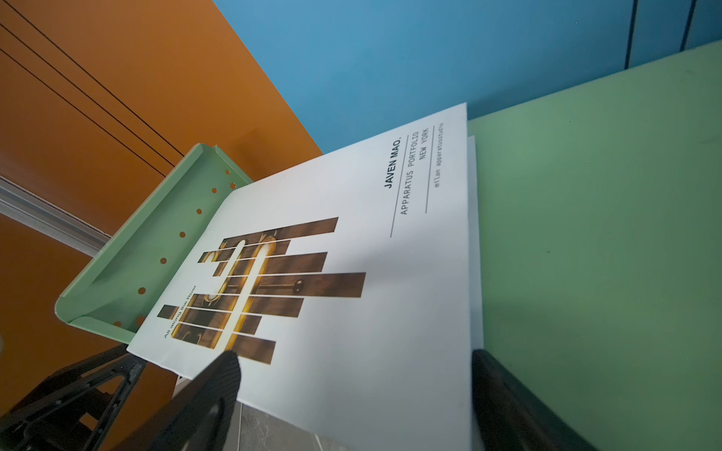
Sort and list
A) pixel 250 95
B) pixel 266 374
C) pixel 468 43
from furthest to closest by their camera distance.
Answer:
pixel 250 95, pixel 468 43, pixel 266 374

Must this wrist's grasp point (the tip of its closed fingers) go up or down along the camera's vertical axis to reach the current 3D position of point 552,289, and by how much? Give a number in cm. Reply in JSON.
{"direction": "up", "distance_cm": 2.3}

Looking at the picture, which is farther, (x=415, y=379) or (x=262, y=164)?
(x=262, y=164)

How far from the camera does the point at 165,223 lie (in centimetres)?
25.7

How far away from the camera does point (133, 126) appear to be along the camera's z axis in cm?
36.4

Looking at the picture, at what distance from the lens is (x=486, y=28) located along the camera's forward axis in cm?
23.4

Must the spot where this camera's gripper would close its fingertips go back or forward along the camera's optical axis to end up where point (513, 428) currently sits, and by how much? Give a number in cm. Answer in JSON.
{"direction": "back", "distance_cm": 2.5}

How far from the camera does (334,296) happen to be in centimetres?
13.7

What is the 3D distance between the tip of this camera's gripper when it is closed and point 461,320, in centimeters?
4.6

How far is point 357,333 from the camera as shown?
0.385 ft

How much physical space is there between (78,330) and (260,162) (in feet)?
1.879

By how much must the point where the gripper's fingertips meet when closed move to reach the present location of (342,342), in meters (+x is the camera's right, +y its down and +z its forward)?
(-0.004, 0.004, 0.024)

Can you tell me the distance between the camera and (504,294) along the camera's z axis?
0.113 metres

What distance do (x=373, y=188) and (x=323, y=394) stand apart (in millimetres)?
114

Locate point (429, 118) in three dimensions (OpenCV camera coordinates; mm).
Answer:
(55, -67, 180)

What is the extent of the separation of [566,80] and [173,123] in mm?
475

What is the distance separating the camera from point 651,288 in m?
0.089

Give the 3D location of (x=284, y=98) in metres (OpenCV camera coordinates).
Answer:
(-0.082, -0.136, 0.305)

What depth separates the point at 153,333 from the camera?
0.685 ft

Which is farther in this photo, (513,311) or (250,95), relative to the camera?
(250,95)

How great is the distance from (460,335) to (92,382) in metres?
0.276

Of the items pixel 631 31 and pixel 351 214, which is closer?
pixel 351 214

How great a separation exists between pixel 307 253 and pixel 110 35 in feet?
1.094

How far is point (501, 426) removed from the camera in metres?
0.076

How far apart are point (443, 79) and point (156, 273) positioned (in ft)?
1.130

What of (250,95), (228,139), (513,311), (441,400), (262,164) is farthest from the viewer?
(262,164)

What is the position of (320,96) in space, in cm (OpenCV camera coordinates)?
(-3.8, -13.5, 29.8)
